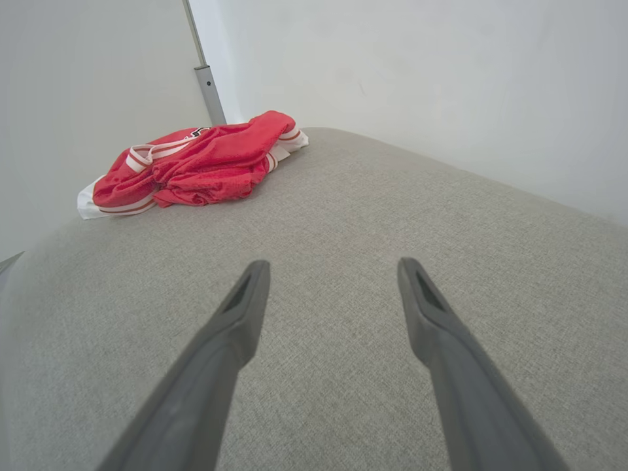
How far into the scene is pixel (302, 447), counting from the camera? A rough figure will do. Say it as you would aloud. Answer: sixteen centimetres
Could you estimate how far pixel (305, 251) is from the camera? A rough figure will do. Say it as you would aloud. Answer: twenty-seven centimetres
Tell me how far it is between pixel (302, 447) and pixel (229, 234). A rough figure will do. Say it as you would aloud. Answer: twenty centimetres
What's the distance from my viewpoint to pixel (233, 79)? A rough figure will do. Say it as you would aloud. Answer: one hundred five centimetres
